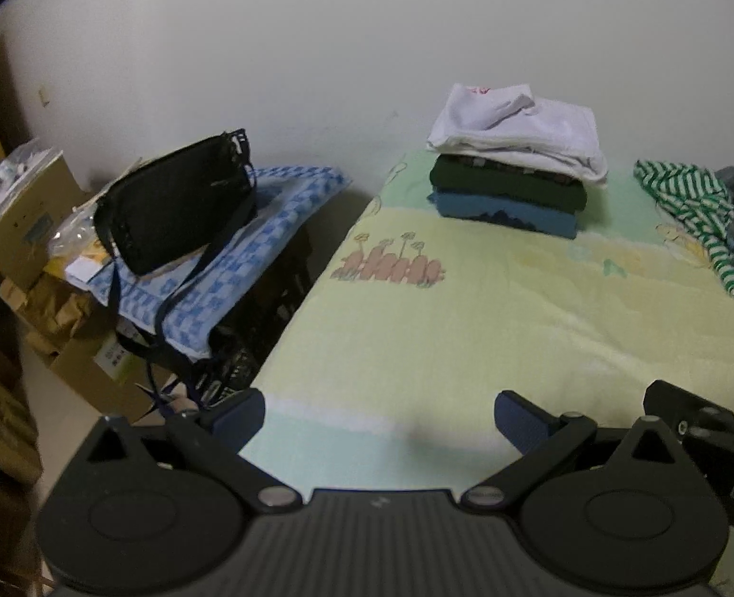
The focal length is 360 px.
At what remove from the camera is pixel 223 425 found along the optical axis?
0.336 ft

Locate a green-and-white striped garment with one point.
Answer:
[687, 213]

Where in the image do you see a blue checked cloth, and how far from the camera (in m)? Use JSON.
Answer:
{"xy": [239, 266], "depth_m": 0.496}

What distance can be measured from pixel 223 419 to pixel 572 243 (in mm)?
462

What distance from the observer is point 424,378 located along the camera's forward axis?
12.30 inches

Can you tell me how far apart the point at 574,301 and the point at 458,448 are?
8.49 inches

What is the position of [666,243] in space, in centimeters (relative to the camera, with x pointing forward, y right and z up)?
(39.1, 45.2, 8.7)

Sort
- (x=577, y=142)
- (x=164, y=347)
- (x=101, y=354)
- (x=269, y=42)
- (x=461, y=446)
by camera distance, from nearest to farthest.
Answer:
(x=461, y=446), (x=577, y=142), (x=164, y=347), (x=269, y=42), (x=101, y=354)

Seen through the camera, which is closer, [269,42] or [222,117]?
[269,42]

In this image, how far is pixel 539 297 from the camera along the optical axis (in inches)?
14.16

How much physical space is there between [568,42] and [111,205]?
789 mm

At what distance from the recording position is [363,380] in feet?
1.051

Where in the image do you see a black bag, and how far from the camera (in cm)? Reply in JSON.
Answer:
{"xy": [177, 204], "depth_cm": 48.7}

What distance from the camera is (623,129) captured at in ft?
1.527

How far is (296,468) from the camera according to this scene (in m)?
0.266

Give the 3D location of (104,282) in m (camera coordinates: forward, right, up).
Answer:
(0.535, -0.498, 0.033)

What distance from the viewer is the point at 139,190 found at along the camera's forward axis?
45.4 centimetres

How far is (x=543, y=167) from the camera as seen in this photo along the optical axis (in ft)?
1.170

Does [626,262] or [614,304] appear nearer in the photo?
[614,304]

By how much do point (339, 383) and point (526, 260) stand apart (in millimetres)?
267
